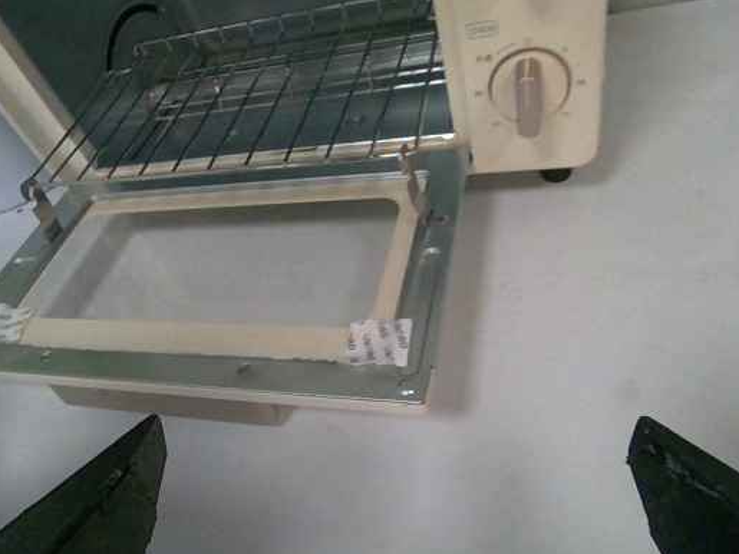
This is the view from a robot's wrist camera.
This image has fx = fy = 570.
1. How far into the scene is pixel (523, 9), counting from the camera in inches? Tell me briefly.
9.8in.
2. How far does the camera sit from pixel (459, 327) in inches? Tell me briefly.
11.3in from the camera.
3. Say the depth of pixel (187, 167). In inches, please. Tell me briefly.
14.5in, roughly.
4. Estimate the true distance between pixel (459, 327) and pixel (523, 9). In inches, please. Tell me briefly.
The distance is about 5.7in.
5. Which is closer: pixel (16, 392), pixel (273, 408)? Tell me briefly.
Pixel (273, 408) is closer to the camera.
